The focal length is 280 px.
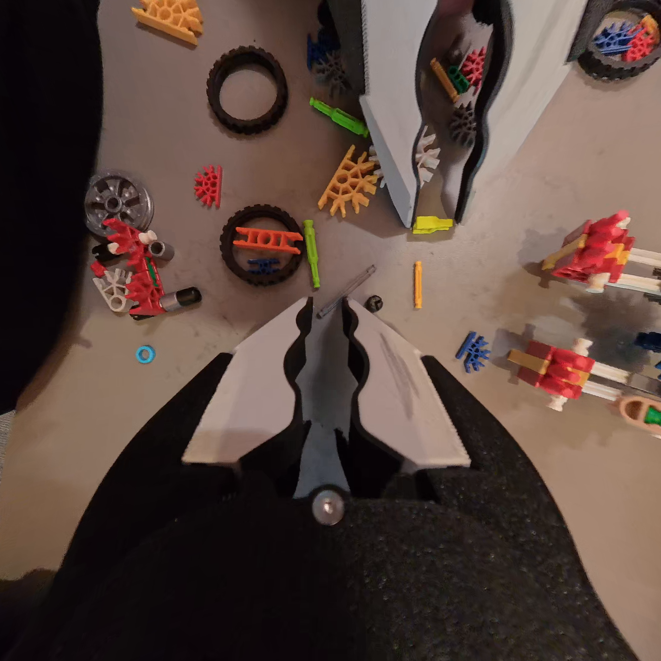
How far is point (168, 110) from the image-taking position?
16.0cm

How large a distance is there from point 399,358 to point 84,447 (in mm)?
188

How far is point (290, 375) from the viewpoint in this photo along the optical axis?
0.086m

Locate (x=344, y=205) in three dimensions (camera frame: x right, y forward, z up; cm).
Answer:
(0.8, 15.7, 7.1)

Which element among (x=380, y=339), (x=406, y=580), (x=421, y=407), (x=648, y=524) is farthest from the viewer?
(x=648, y=524)

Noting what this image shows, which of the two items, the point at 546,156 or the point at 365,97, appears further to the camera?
the point at 546,156

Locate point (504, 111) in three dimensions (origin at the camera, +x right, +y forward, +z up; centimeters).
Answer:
(6.6, 10.5, 8.3)

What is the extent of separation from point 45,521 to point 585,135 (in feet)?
1.228

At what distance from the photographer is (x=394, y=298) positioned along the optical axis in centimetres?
15.6

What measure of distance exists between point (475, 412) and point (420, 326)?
8.5 cm

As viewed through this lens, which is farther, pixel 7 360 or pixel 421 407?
pixel 7 360

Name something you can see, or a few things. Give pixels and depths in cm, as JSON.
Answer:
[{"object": "thin grey rod", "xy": [357, 282], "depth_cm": 15.6}]

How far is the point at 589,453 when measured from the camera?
152 millimetres

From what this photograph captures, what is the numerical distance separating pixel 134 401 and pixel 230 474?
0.442 ft

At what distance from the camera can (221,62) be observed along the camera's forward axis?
0.152 meters

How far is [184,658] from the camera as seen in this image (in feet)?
0.118

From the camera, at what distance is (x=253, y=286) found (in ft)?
0.520

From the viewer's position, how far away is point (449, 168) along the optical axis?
6.11 inches
